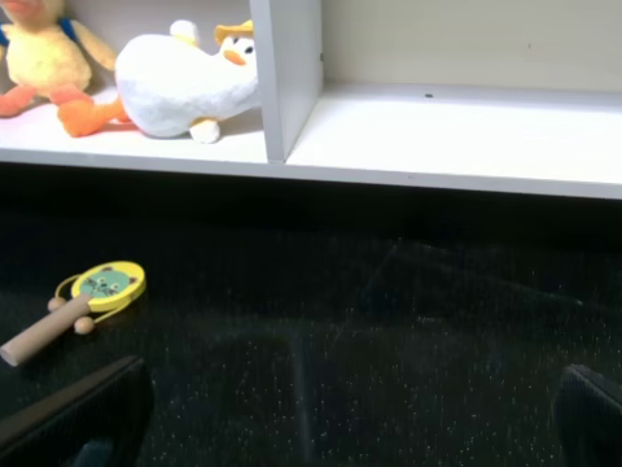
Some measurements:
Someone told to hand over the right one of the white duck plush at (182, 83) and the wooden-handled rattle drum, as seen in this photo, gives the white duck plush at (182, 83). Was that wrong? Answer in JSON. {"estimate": "no"}
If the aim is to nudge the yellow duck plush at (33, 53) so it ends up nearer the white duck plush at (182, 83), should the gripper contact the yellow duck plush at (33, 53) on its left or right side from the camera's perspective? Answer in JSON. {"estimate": "left"}
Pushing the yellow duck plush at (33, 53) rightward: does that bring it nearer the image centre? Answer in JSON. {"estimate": "yes"}
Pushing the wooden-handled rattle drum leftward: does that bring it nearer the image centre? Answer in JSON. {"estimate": "no"}
